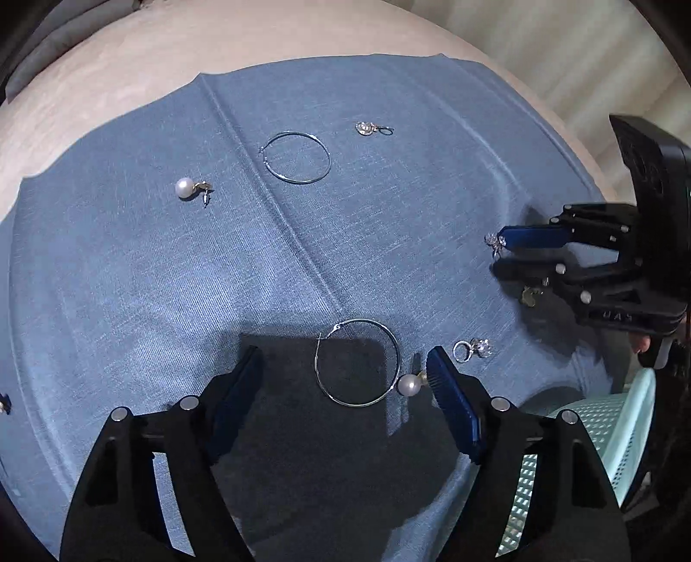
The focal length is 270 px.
farther object (the spot at pixel [392, 426] | the spot at pixel [560, 250]):
The spot at pixel [560, 250]
the blue cloth near [130, 281] distance from the spot at pixel [521, 310]:
24cm
the spot at pixel [472, 351]–the spot at pixel [392, 426] distance:
6cm
depth of the spot at pixel [521, 310]:
16cm
the spot at pixel [205, 81] → the spot at pixel [366, 361] length:
24cm
the blue cloth near [130, 281] z-depth:
10cm
the spot at pixel [205, 81] depth value:
15cm
